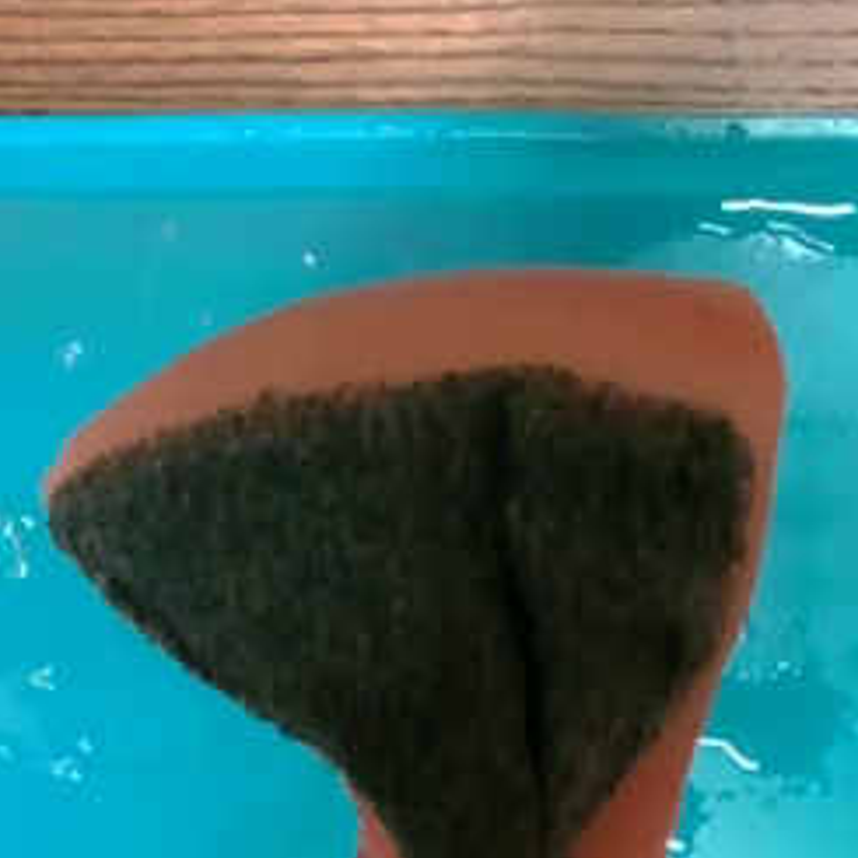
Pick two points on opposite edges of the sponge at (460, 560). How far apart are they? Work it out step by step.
True size ≈ 3.4 cm
Edges: (287, 731), (632, 393)
Size in the image = sqrt((632 - 287)^2 + (731 - 393)^2) = 483 px
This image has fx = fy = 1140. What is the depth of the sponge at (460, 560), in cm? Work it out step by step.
Distance = focal length * true size / size in the image = 1140 * 3.4 / 483 = 8.0 cm
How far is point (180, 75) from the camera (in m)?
0.24
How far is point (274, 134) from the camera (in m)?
0.23
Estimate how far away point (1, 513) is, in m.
0.27
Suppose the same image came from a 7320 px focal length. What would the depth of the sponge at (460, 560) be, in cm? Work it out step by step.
Distance = focal length * true size / size in the image = 7320 * 3.4 / 483 = 51.5 cm
